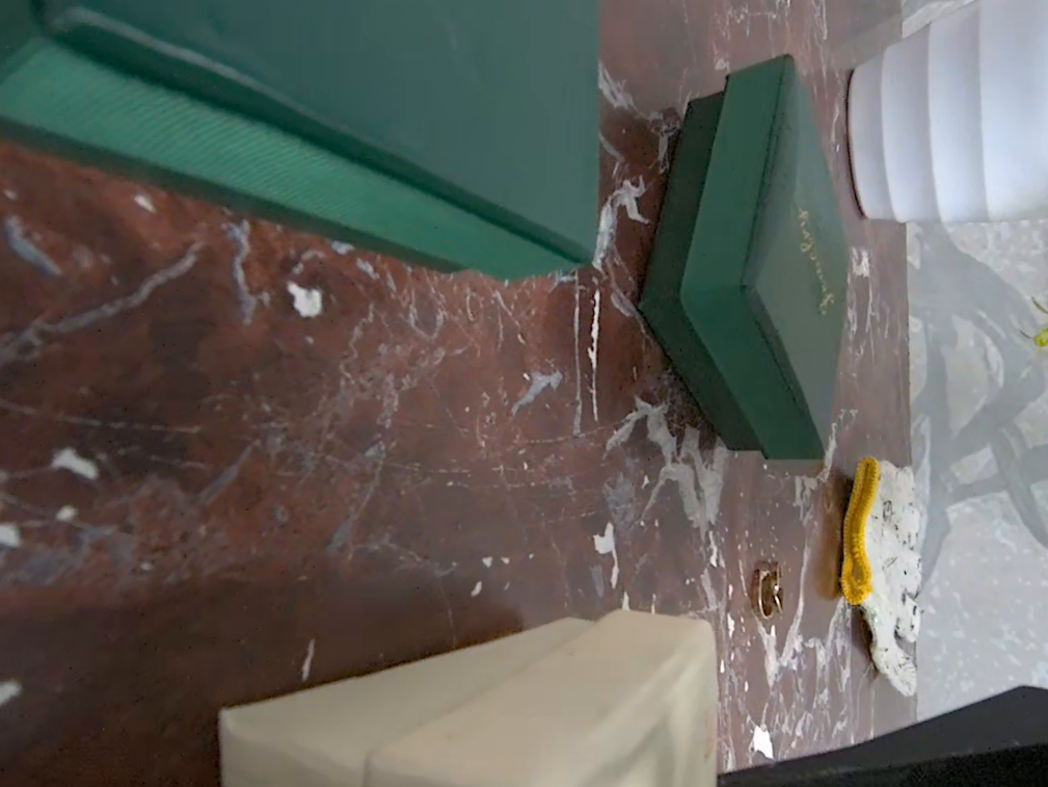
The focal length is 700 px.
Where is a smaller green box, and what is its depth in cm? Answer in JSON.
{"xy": [748, 272], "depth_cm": 17.9}
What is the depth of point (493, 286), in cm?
15.3
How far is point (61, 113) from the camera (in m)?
0.067
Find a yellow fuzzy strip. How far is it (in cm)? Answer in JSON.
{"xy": [859, 584], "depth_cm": 38.7}
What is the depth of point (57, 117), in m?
0.068
